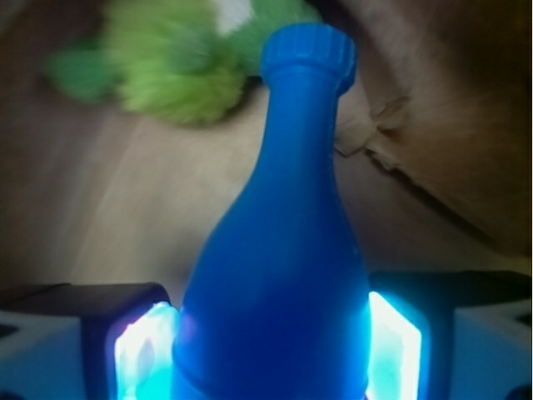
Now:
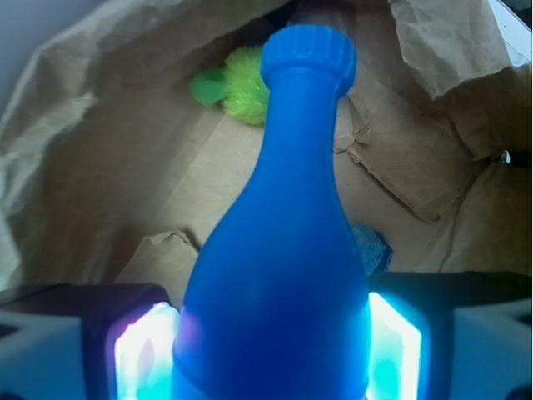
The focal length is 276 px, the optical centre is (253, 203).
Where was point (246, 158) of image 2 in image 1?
[189, 185]
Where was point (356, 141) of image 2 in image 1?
[381, 128]
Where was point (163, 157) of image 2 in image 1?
[52, 201]
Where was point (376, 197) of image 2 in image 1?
[428, 225]
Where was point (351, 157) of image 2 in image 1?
[374, 159]
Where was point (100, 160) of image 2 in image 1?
out of view
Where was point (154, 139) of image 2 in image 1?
[29, 174]
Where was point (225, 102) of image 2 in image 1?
[122, 88]
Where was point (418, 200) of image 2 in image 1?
[505, 223]
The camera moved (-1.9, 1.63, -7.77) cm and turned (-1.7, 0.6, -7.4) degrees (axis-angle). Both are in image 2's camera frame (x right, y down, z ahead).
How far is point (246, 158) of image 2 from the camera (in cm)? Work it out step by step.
In image 1: (189, 185)
Lens distortion: small
Without the rotation = (189, 185) rotated by (1.7, -0.6, 7.4) degrees = (189, 168)
Disparity in x = 189 - 246 = -57 px
Pixels from centre = 189 - 253 = -64 px
Depth = (focal length * move right - pixels from centre * move ahead) / disparity = (276 * (-1.9) - (-64) * (-7.77)) / (-57) = (-524.4 - 497.28) / (-57) = -1021.68 / (-57) = 17.9 cm
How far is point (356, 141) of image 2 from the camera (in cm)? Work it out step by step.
In image 1: (381, 128)
Lens distortion: small
Without the rotation = (381, 128) rotated by (1.7, -0.6, 7.4) degrees = (388, 137)
Disparity in x = 388 - 356 = 32 px
Pixels from centre = 388 - 253 = 135 px
Depth = (focal length * move right - pixels from centre * move ahead) / disparity = (276 * (-1.9) - 135 * (-7.77)) / 32 = (-524.4 - (-1048.95)) / 32 = 524.55 / 32 = 16.4 cm
